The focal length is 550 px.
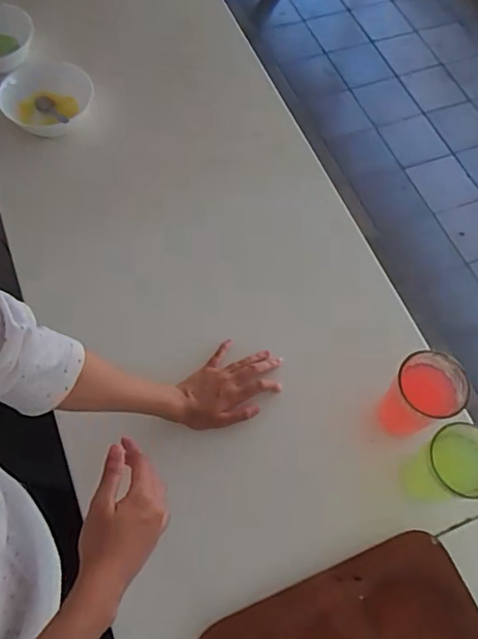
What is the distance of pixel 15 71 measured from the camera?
883 mm

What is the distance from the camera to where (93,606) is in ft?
1.406

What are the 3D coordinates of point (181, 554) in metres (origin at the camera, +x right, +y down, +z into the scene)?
(-0.072, 0.292, 0.684)

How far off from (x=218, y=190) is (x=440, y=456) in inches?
21.79

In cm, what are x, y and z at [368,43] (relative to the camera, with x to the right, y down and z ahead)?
(49.3, -105.0, 208.9)

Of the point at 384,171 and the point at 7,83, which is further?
the point at 384,171

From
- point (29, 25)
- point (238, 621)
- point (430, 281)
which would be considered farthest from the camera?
point (430, 281)

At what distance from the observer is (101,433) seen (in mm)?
707

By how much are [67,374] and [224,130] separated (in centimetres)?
60.6

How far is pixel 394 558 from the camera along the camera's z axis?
0.620 meters

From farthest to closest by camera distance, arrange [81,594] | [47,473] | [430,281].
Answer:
[430,281] > [47,473] > [81,594]

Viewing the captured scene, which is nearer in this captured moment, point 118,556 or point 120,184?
point 118,556

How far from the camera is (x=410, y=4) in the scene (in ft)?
7.152

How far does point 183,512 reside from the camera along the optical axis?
2.310 feet

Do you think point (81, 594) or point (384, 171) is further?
point (384, 171)

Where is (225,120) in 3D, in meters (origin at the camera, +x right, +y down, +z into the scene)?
(-0.023, -0.339, 0.934)

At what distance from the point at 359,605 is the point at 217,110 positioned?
0.772 meters

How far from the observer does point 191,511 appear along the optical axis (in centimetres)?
70.5

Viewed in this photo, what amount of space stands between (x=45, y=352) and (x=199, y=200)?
1.857 feet

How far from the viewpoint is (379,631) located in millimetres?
602

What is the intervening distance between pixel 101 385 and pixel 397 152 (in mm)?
1611

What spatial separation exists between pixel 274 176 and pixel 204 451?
0.454m

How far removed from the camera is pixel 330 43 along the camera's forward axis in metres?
2.087
